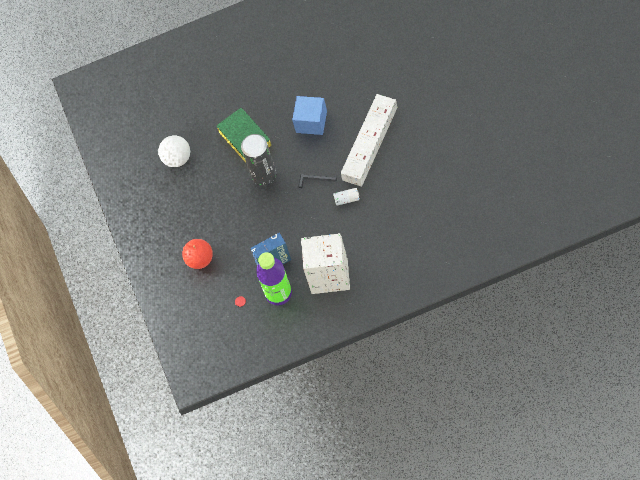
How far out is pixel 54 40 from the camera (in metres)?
4.54

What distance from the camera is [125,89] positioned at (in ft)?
12.22

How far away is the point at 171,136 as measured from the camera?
11.781 ft

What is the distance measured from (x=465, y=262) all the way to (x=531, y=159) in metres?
0.27

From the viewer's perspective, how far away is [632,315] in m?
4.00

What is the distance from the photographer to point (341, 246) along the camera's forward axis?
3357 mm

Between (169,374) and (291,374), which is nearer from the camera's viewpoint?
(169,374)

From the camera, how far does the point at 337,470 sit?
12.899 ft

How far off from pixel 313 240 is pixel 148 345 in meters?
0.89

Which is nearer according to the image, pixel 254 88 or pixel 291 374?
pixel 254 88

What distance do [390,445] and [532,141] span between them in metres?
0.83

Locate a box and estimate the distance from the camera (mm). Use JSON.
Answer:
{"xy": [273, 248], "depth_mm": 3421}

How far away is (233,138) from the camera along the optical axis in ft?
11.82

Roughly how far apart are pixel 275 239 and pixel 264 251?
0.03m

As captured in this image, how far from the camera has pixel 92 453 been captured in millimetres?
3378

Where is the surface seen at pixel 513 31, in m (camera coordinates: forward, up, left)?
(3.661, 0.445, -0.413)

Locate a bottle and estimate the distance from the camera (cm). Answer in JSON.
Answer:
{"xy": [273, 279], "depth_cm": 335.2}

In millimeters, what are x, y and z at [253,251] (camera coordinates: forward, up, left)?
(3424, -23, 133)

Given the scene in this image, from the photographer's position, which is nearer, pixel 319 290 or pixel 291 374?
pixel 319 290
